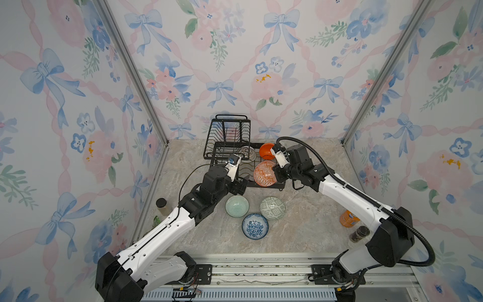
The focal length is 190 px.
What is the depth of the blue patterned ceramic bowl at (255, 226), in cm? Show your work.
Opposite edges: (245, 236), (265, 216)
True span ≈ 12.2 cm
Span in pixels = √((265 - 245)² + (236 - 216)²) = 28 px
Distance = focal length × true span / span in pixels = 190 × 12.2 / 28 = 82.8 cm
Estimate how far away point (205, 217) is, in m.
0.545
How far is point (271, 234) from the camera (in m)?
0.860
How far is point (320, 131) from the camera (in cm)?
122.6
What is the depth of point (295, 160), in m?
0.640
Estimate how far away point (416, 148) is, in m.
0.761
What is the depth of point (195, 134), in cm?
122.8
